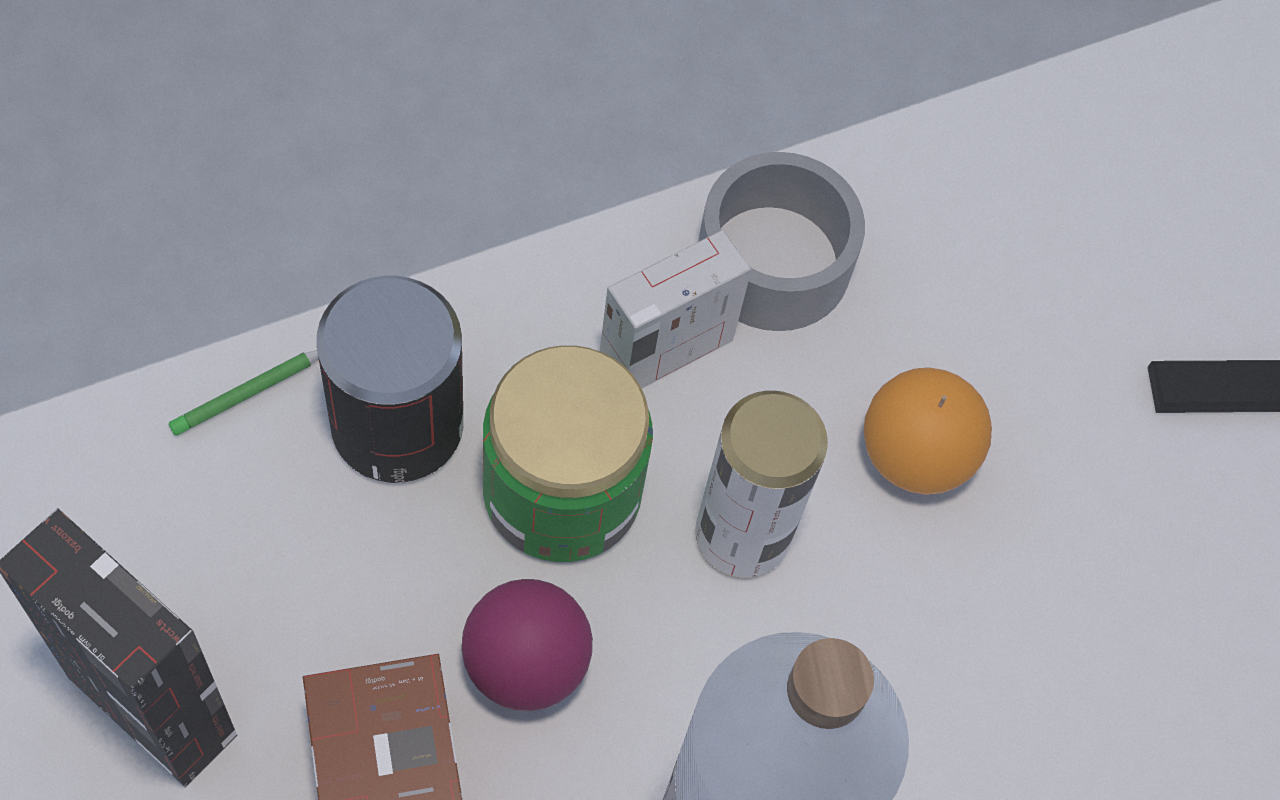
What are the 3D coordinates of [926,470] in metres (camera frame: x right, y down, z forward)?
(0.155, 0.038, 1.026)

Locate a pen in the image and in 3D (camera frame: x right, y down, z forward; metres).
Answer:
(242,392), at (-0.222, -0.004, 1.058)

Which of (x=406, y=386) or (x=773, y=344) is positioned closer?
(x=406, y=386)

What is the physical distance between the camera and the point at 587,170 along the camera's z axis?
201.4cm

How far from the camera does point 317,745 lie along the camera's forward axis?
91.6 centimetres

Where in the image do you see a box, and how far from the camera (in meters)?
(676,309), 1.017 meters

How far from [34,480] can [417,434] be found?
0.219m

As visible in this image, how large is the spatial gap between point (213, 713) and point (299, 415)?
200 mm

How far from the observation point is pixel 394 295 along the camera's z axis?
0.977 metres

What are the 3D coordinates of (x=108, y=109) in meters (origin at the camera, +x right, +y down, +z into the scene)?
(-0.561, -0.307, 2.003)

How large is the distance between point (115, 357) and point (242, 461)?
34.83 inches

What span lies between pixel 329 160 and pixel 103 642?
48.32 inches

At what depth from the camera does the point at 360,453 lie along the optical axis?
3.345ft

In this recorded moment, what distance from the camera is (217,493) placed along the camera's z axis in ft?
3.413

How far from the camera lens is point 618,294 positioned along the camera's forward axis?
3.331 ft

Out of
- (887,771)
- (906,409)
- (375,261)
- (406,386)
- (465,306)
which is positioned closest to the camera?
(887,771)

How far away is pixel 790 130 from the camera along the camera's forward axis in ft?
6.746

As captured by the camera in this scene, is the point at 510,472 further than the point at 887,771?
Yes

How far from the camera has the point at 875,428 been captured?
1037 millimetres
